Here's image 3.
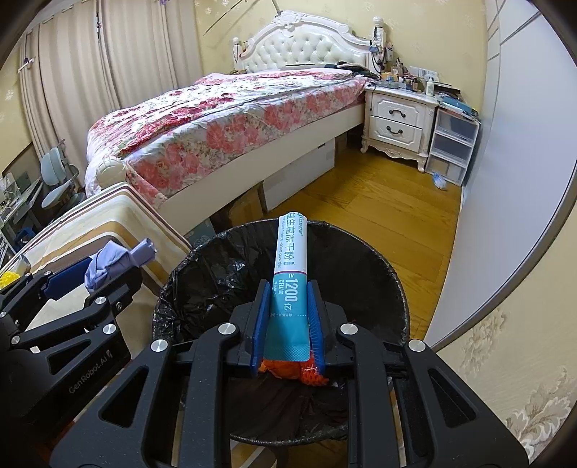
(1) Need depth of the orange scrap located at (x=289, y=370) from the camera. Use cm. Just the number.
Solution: 23.6
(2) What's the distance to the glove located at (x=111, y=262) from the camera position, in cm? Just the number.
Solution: 11.4
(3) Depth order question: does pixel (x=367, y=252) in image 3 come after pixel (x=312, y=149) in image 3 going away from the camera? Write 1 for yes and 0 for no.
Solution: 0
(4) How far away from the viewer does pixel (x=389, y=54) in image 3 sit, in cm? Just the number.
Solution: 123.9
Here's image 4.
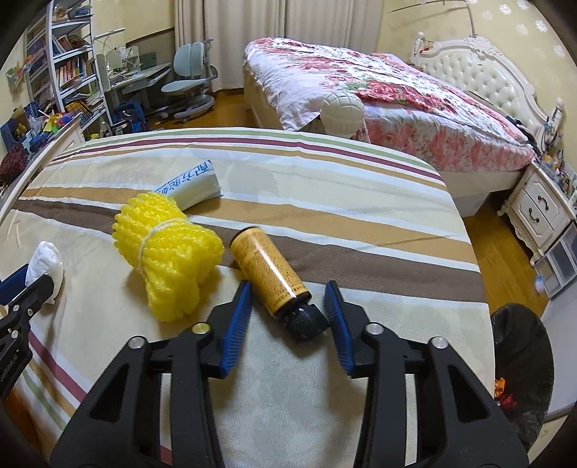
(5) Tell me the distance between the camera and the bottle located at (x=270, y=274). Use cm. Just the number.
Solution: 11.1
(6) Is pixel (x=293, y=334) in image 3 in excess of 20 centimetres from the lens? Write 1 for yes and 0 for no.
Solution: 0
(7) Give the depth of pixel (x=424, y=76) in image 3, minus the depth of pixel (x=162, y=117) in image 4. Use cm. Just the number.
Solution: -54.6
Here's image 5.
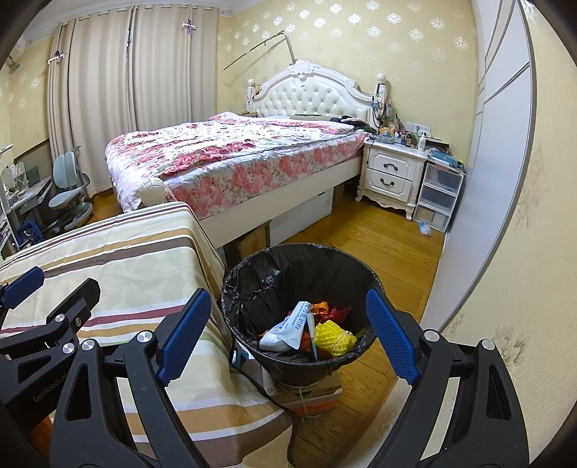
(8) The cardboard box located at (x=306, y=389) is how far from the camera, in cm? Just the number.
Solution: 41.7
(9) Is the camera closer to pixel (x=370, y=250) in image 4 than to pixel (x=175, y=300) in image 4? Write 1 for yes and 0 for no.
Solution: 0
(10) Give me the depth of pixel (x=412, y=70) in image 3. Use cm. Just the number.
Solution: 124.2
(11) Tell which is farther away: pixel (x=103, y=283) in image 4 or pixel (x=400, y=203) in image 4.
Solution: pixel (x=400, y=203) in image 4
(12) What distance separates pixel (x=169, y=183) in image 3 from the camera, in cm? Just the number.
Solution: 62.9
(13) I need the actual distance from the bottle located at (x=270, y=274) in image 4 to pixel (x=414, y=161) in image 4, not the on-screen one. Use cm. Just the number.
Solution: 24.1
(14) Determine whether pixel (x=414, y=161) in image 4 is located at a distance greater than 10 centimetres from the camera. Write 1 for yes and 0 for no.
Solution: 1
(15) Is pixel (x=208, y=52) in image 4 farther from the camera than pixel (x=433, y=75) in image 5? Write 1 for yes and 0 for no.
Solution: 1
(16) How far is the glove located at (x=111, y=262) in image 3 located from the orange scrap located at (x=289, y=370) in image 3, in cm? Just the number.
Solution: 22.7
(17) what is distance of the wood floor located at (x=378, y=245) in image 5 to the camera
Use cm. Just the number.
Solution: 137.4
